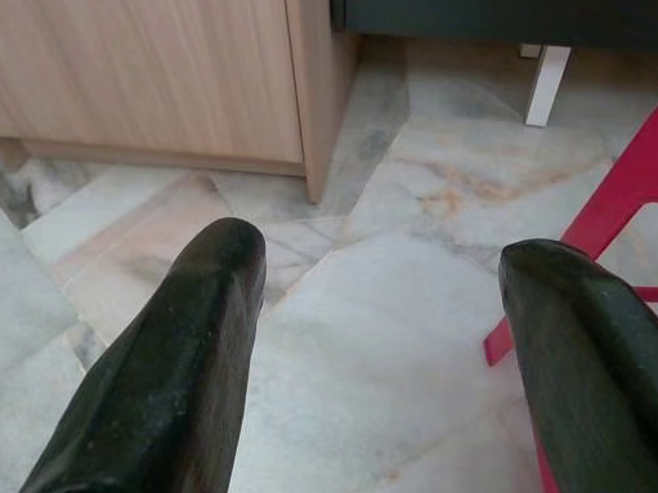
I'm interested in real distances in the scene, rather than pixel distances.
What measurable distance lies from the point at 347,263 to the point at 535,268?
0.706m

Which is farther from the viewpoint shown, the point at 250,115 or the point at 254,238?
the point at 250,115

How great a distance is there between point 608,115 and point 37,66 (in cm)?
98.8

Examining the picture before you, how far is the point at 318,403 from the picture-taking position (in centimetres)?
66.4

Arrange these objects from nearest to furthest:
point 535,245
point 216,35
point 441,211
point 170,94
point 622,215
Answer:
1. point 535,245
2. point 622,215
3. point 216,35
4. point 170,94
5. point 441,211

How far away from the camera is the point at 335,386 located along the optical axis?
676 mm

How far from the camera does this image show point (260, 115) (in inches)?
29.25

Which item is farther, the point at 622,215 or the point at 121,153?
the point at 121,153

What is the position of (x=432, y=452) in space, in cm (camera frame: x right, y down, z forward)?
(12.1, 24.2, 62.0)

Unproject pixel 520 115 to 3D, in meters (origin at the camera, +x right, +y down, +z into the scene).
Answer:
(0.374, -0.256, 0.991)

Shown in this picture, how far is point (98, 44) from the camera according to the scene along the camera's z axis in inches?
27.63

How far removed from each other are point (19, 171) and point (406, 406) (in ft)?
2.604

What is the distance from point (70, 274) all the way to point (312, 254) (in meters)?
0.368

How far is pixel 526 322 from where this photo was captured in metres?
0.093

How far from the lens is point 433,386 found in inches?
26.30

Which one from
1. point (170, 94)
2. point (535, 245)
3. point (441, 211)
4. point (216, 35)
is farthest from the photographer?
point (441, 211)

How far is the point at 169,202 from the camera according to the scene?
88.8cm

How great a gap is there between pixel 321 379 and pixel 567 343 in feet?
2.068

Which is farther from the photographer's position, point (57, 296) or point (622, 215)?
point (57, 296)

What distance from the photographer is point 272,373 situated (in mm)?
691

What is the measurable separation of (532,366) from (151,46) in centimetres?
71.7

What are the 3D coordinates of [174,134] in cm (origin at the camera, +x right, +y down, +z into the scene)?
(-23.8, -17.3, 80.7)

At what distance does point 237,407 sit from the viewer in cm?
8.3
